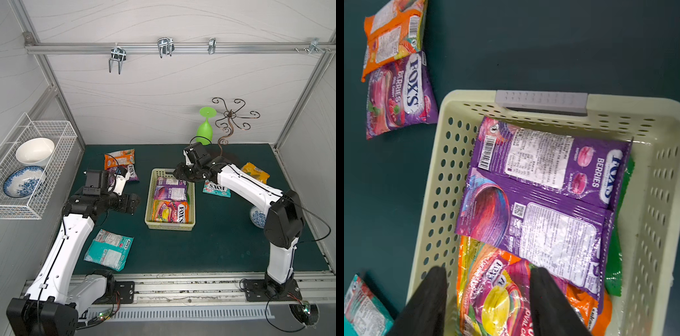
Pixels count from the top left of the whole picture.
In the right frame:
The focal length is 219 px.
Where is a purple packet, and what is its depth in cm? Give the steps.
Position in the image: (535, 201)
Edge pixels: (462, 197), (613, 224)
Apparent span = sqrt((613 - 462)^2 + (224 - 197)^2) = 153 px
Real span ≈ 14.7 cm
Depth = focal length * real span / apparent span = 219 * 14.7 / 153 = 21.0 cm
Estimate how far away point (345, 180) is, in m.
0.462
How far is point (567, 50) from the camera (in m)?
0.264
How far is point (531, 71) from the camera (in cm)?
28.3
